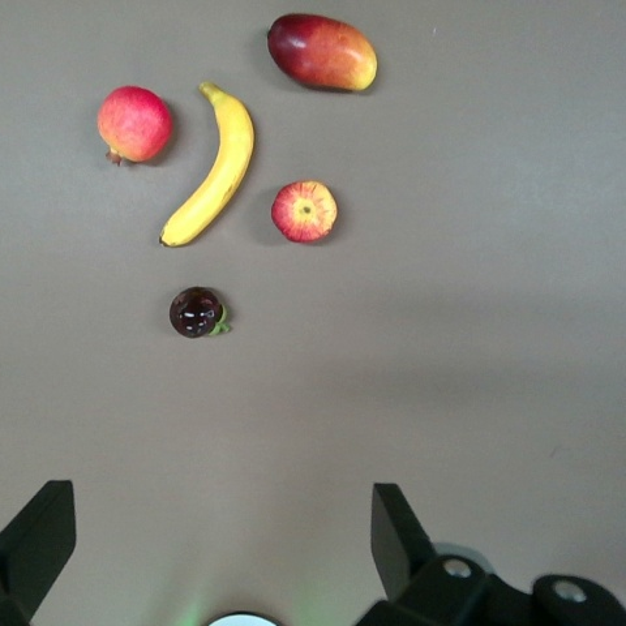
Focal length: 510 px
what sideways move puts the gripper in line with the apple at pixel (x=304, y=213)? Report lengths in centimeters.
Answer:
6.3 cm to the right
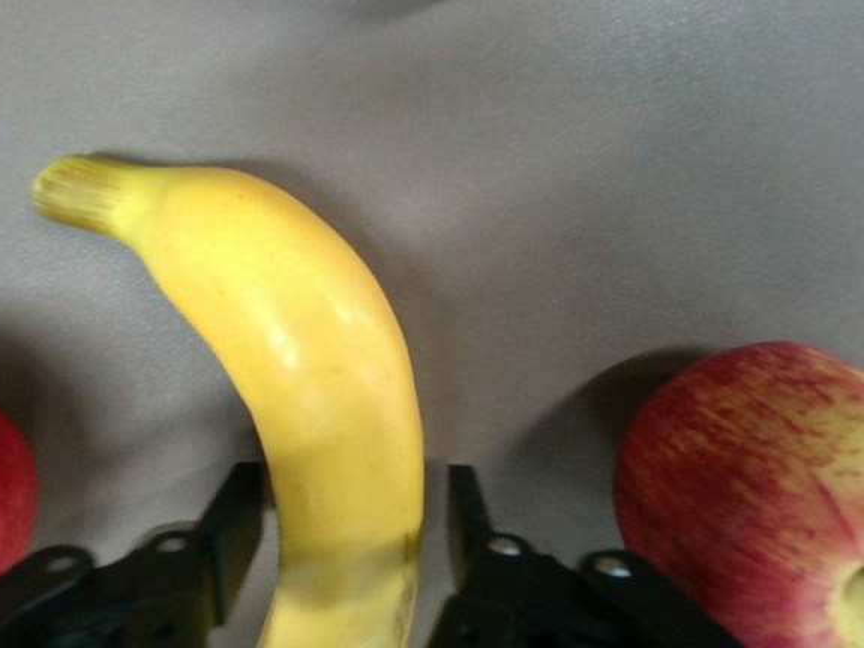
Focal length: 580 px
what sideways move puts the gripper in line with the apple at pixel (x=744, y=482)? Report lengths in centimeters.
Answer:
7.7 cm to the right
